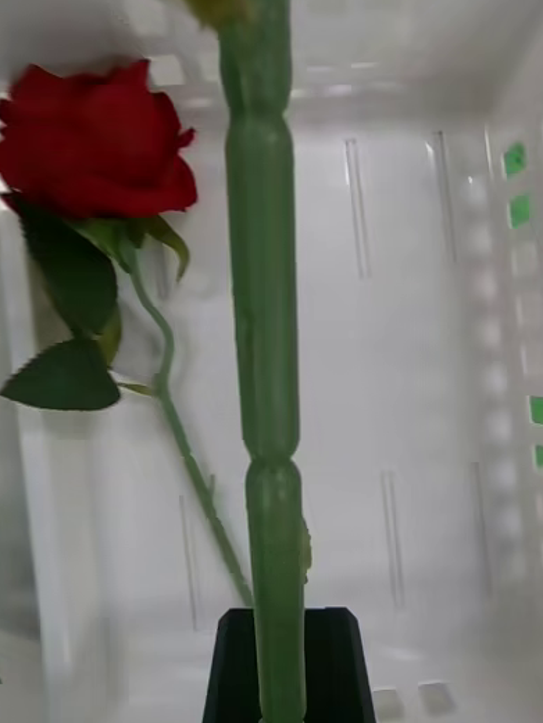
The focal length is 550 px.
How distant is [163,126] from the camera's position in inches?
8.96

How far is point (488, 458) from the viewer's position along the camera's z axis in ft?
0.949

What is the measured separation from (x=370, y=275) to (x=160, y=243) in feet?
0.365

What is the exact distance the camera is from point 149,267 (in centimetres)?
28.6

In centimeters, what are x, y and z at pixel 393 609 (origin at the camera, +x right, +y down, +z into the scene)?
(6.4, 13.1, 28.8)

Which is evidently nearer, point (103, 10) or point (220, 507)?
point (103, 10)

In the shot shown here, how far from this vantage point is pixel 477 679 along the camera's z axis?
278mm

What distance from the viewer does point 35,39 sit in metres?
0.228

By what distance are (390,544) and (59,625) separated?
171 millimetres

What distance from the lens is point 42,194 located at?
22.3 centimetres

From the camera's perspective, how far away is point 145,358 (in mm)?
285

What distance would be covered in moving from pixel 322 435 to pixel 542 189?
15.8 centimetres

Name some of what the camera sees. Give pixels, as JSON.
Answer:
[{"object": "cropped green stem", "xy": [263, 324]}]

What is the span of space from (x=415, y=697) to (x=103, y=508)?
0.613 ft

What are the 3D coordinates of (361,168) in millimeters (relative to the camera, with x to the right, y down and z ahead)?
(48, -103, 287)

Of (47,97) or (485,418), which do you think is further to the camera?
(485,418)

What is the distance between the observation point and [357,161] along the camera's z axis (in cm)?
28.7

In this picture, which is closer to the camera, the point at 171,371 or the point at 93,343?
the point at 93,343
